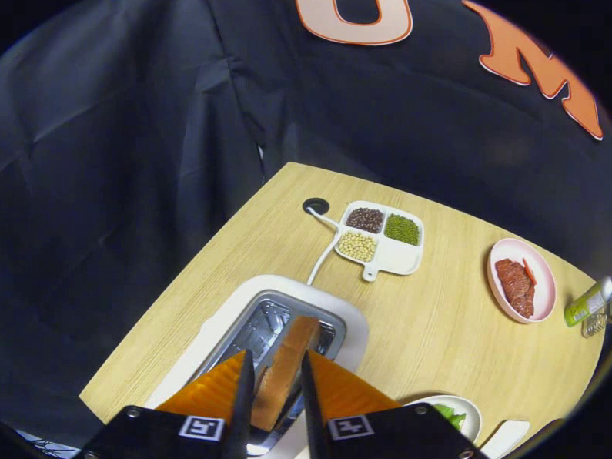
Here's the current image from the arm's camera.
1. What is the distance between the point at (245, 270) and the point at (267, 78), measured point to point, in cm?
68.9 cm.
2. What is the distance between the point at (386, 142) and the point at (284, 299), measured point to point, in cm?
60.2 cm.
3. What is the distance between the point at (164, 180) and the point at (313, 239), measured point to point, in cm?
54.8 cm.
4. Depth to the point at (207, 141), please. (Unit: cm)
75.2 cm.
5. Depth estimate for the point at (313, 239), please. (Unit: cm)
46.7 cm.
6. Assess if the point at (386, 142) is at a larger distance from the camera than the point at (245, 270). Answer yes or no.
Yes.
